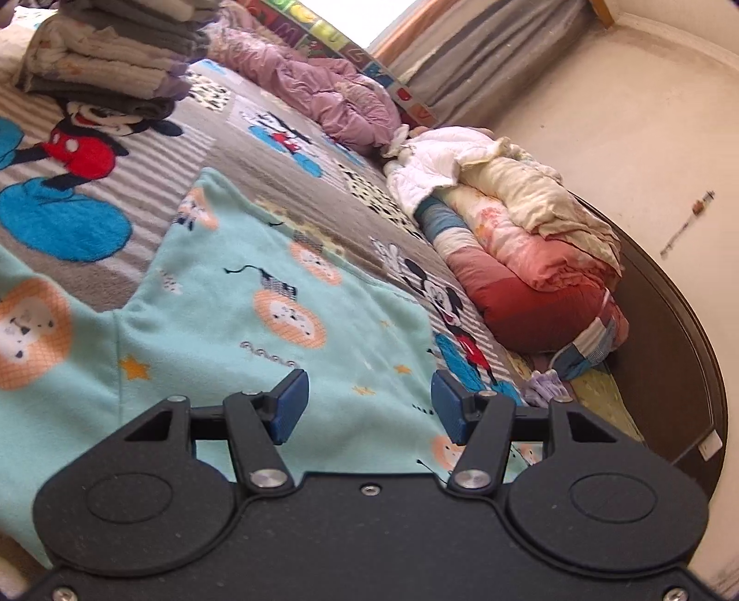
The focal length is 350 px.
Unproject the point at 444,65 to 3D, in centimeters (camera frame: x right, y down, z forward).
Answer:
(38.2, -121.9, 148.0)

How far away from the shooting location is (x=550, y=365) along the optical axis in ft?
2.468

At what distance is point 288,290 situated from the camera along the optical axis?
0.957 ft

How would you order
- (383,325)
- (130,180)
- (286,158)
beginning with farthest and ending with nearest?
(286,158), (383,325), (130,180)

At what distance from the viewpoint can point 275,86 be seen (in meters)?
1.085

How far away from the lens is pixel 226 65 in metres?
0.953

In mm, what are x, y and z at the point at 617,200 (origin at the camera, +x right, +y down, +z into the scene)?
(1053, -417, 1158)

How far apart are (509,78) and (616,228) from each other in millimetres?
1098

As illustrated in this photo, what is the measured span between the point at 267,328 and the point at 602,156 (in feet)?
5.535

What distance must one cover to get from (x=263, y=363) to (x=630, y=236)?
1438 mm

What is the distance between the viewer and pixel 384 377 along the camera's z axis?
30.1 cm

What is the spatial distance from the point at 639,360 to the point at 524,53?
5.622ft

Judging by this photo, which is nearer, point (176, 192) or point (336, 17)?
point (176, 192)

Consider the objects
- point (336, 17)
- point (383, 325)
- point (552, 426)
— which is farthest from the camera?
point (336, 17)

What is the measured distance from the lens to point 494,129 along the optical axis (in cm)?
181.1

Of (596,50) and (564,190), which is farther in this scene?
(596,50)

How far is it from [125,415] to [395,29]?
1960mm

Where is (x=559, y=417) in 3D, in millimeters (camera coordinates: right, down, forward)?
(50, 32, 79)

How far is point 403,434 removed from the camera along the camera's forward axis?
0.259 metres

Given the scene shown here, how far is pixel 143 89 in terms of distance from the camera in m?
0.282

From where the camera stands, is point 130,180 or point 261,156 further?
point 261,156

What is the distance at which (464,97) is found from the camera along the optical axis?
5.345ft

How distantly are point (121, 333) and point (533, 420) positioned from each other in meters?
0.177
